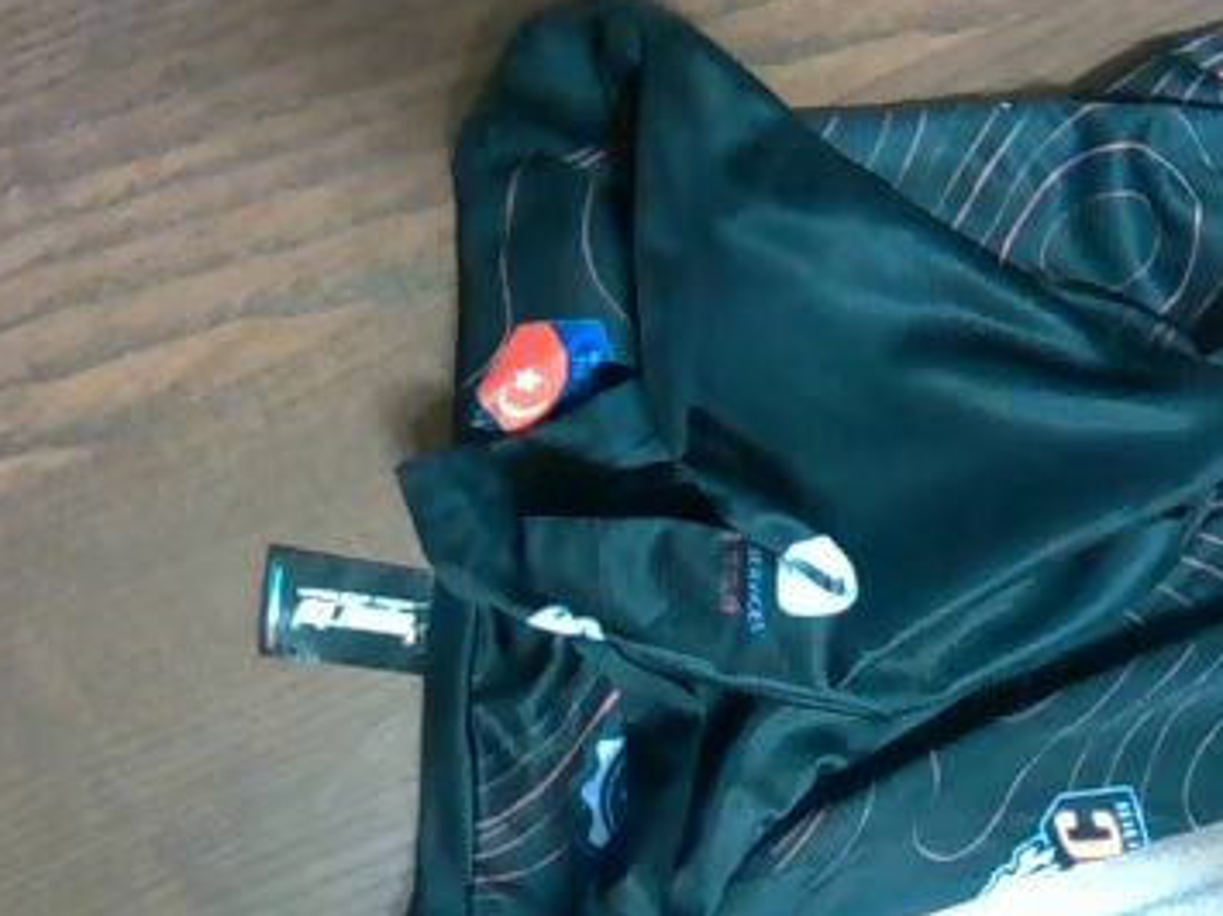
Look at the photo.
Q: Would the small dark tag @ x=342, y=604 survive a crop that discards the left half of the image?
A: No
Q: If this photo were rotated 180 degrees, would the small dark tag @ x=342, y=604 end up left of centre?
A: No
